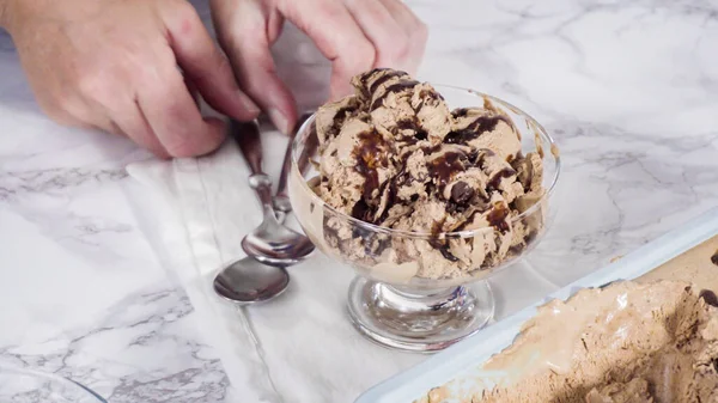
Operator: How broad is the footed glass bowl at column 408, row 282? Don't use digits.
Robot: eleven centimetres
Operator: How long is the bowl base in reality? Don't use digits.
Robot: six centimetres
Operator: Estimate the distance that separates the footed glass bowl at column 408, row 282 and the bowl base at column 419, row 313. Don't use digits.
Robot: three centimetres
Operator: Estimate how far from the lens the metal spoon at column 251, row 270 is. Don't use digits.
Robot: fifty-seven centimetres
